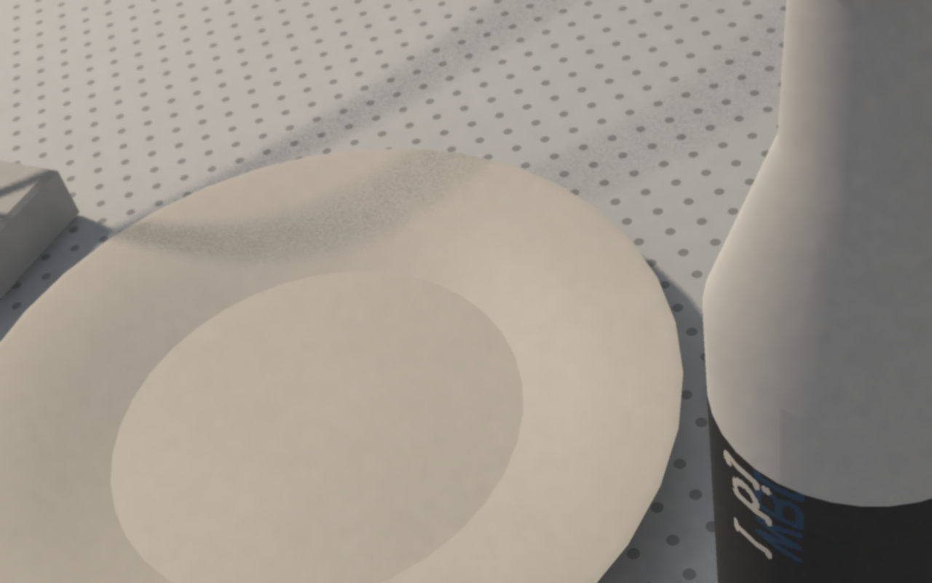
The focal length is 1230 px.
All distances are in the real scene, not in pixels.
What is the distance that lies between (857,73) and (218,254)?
33.1 centimetres

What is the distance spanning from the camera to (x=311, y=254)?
1.539 ft

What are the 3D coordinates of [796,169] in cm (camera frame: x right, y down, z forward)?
(5.4, -2.0, 19.9)

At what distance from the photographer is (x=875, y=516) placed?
0.748ft

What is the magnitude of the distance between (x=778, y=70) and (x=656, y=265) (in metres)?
0.123

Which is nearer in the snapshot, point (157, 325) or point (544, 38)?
point (157, 325)

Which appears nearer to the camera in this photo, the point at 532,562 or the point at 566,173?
the point at 532,562

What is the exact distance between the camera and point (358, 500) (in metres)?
0.387

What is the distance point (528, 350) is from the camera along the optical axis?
0.417 m

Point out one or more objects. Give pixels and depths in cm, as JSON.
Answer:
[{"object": "plate", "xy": [341, 385], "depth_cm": 42.2}]

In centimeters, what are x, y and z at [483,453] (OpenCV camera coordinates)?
(0.6, 5.2, 39.1)

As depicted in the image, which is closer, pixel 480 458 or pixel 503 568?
pixel 503 568

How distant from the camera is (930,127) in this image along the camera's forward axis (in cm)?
18.3

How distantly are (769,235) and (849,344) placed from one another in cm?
2.2

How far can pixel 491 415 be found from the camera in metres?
0.402

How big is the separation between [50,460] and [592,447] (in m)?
0.183

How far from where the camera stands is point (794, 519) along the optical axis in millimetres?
237

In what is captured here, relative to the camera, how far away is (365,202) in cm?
47.5
